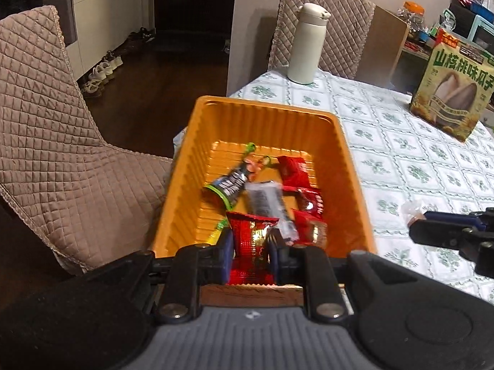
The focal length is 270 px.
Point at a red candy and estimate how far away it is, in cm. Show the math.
Location: (292, 167)
Opposite edges: (290, 156), (297, 187)
Apparent size = √((297 − 290)² + (187 − 156)²) = 32 px
Physical size ≈ 4.4 cm
Distance from the camera = focal length × physical size ÷ apparent size = 270 × 4.4 ÷ 32 = 37.1 cm
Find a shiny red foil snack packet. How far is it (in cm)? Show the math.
Location: (312, 229)
Opposite edges: (295, 226), (327, 232)
Apparent size = √((327 − 295)² + (232 − 226)²) = 33 px
Physical size ≈ 3.7 cm
Distance from the camera = focal length × physical size ÷ apparent size = 270 × 3.7 ÷ 33 = 30.3 cm
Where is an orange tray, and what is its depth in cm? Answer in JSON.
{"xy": [222, 125], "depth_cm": 39.9}
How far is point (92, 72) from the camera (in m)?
1.859
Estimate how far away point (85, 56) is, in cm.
172.1
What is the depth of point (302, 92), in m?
0.559
